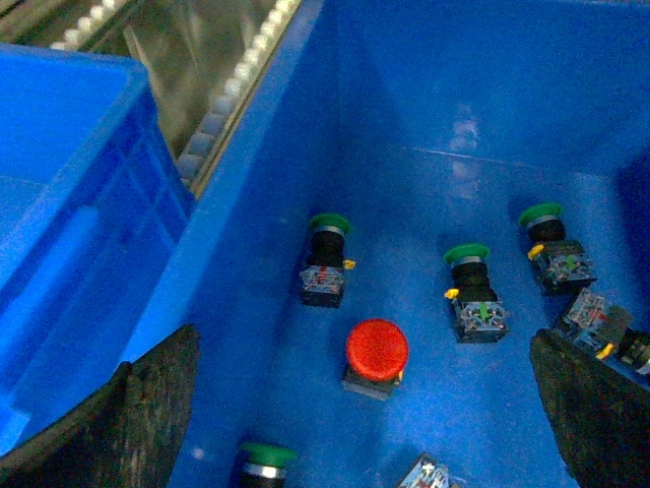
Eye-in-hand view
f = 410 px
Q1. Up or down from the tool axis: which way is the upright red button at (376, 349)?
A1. down

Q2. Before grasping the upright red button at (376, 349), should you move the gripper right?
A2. yes

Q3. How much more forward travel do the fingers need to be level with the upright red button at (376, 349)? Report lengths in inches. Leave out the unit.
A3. 4.5

